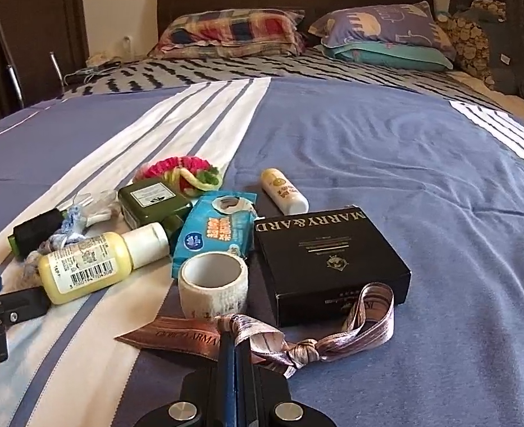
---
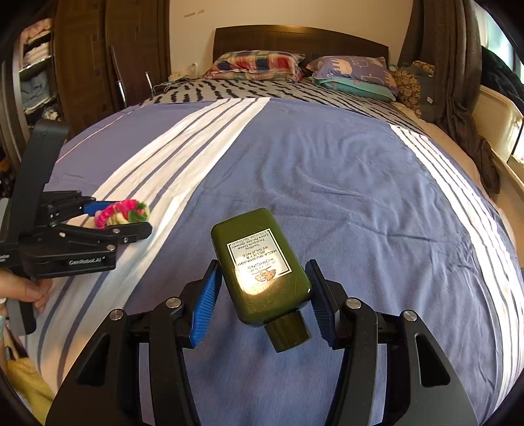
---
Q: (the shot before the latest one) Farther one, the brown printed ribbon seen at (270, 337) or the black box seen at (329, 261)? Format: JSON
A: {"result": "black box"}
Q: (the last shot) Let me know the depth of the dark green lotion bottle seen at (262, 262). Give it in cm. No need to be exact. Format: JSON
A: {"result_cm": 10}
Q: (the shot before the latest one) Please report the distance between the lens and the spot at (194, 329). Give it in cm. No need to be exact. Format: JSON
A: {"result_cm": 14}
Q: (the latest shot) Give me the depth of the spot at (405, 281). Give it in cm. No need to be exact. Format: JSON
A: {"result_cm": 16}
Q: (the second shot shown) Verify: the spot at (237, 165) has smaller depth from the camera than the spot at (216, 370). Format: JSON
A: {"result": false}
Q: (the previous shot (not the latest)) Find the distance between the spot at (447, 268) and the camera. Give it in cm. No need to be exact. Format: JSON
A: {"result_cm": 20}
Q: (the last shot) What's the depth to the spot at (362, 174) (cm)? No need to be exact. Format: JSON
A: {"result_cm": 30}
